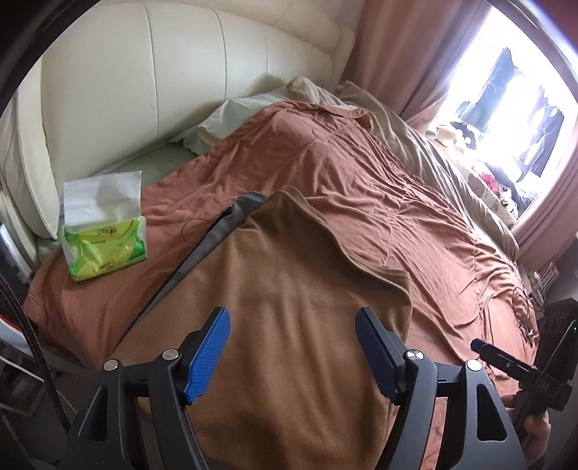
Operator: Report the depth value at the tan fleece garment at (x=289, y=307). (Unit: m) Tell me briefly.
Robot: 0.237 meters.
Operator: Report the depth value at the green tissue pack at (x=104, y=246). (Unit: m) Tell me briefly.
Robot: 0.219 meters.
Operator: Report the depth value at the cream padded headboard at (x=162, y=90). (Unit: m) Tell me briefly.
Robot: 0.313 meters.
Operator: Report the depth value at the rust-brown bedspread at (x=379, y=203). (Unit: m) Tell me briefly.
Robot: 0.614 meters.
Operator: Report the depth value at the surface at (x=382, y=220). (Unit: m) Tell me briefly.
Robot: 0.570 meters.
